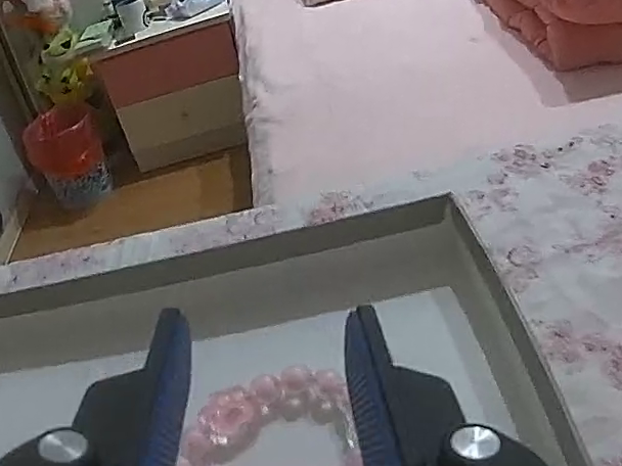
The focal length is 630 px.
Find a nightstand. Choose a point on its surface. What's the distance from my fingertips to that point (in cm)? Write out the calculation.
Where the fingertips would meet: pixel (272, 347), depth ≈ 12.9 cm
Nightstand: pixel (170, 81), depth ≈ 199.0 cm
Forward = object depth - fingertip depth = 199.0 - 12.9 = 186.1 cm
Right of the fingertips ≈ -31.3 cm
Down from the fingertips ≈ -33.6 cm
Straight-line distance = sqrt(forward^2 + right^2 + down^2) = sqrt(186.1^2 + (-31.3)^2 + (-33.6)^2) = 191.7 cm
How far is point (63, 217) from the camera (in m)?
2.045
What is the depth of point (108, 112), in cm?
217.3
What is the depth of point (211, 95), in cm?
201.8
